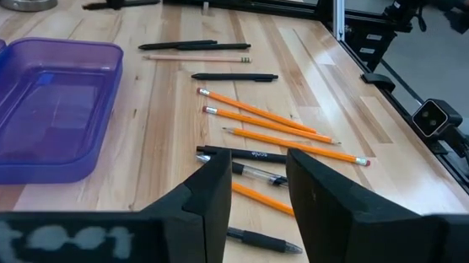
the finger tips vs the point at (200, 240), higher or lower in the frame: Higher.
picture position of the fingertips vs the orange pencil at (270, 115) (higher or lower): Lower.
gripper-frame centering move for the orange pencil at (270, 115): 1.4 in to the right; 3.0 in down.
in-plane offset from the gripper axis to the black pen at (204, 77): 2.4 in to the left; 1.4 in down.
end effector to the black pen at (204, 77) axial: 12.7 in.
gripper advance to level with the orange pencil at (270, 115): 10.3 in.
